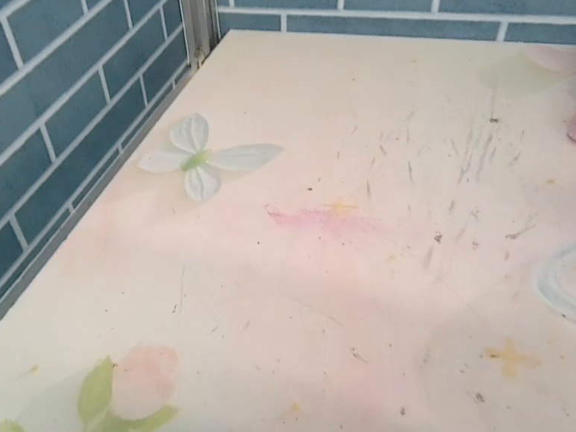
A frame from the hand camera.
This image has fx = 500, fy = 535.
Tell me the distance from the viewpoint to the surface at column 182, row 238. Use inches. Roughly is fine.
Roughly 14 inches.

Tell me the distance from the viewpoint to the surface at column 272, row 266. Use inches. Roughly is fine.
Roughly 13 inches.

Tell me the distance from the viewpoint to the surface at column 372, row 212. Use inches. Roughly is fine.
Roughly 15 inches.

